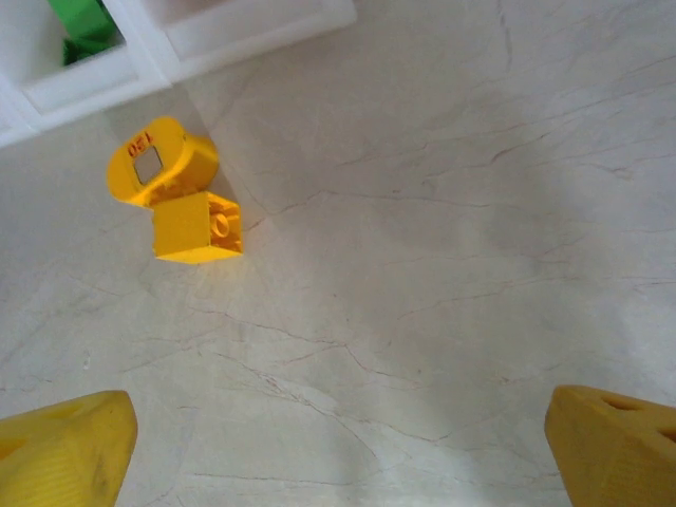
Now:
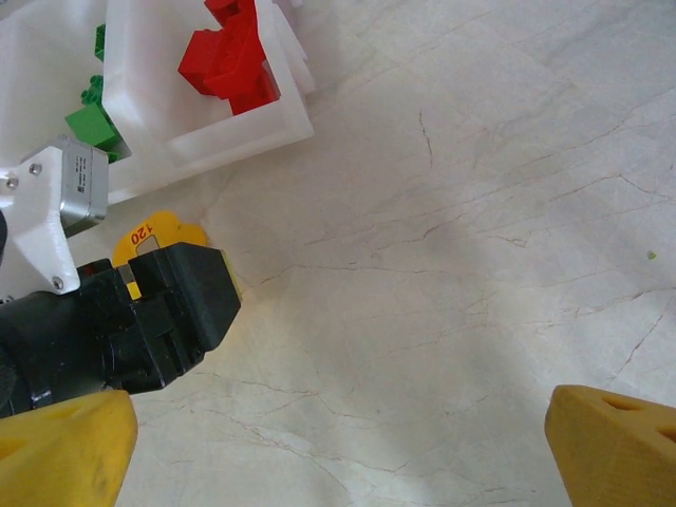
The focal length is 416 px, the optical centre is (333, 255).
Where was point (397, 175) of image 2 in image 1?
[462, 80]
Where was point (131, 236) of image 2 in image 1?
[128, 146]
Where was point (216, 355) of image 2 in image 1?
[228, 293]
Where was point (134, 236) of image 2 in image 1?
[131, 146]
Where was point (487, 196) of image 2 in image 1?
[583, 111]
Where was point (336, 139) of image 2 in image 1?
[383, 32]
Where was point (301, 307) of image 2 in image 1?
[330, 242]
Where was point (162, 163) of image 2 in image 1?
[163, 54]
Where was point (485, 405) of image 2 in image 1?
[556, 374]
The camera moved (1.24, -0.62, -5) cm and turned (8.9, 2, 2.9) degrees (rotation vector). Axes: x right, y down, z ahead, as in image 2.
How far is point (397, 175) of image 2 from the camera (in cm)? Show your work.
Match in image 1: (462, 80)
Lens distortion: small
Without the rotation = (462, 80) rotated by (-8.9, -2, -2.9) degrees = (433, 148)
Shift in x = 433 - 397 = 36 px
Pixels from centre = 433 - 333 = 100 px
Depth = (focal length × move right - pixels from centre × move ahead) / shift = (416 × 1.24 - 100 × (-5)) / 36 = (515.84 - (-500)) / 36 = 1015.84 / 36 = 28.2 cm
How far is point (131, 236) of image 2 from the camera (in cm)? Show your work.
Match in image 1: (128, 146)
Lens distortion: small
Without the rotation = (128, 146) rotated by (-8.9, -2, -2.9) degrees = (112, 222)
Shift in x = 112 - 131 = -19 px
Pixels from centre = 112 - 333 = -221 px
Depth = (focal length × move right - pixels from centre × move ahead) / shift = (416 × 1.24 - (-221) × (-5)) / (-19) = (515.84 - 1105) / (-19) = -589.16 / (-19) = 31.0 cm
